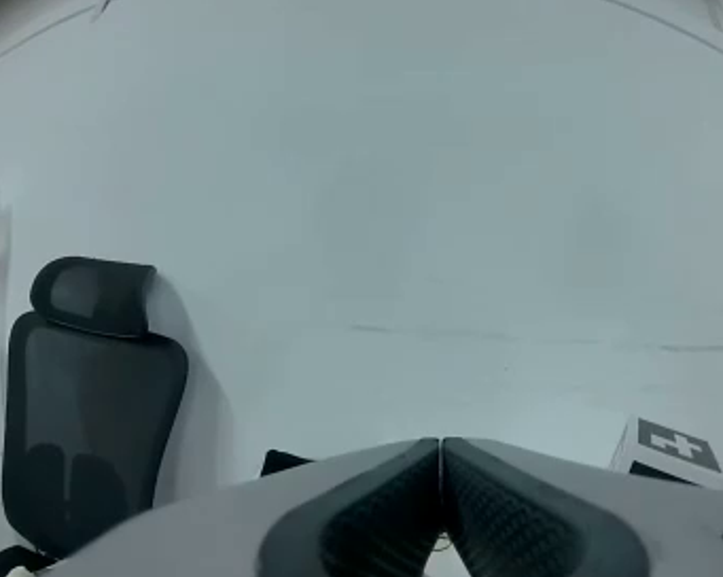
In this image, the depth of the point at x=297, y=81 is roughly 71.3cm.
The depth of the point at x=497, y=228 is 61.9cm.
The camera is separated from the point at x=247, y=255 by 69.8cm.
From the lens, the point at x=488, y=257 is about 61.7cm away.
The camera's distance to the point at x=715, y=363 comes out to 49.8cm.
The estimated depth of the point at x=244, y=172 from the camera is 71.4cm.
